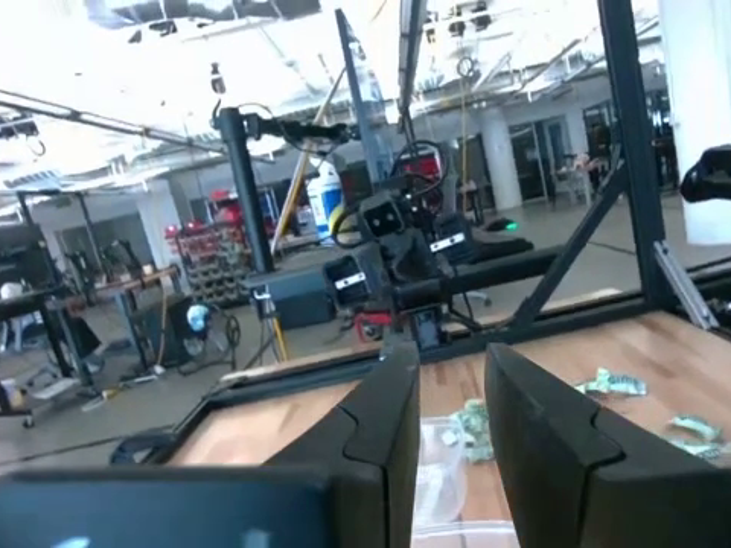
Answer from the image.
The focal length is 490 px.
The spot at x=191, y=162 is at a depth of 3.89 metres.
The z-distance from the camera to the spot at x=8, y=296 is 3.54 metres.
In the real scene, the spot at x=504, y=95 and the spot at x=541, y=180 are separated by 0.69 metres, point to point.
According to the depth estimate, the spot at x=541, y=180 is 3.50 metres from the camera.
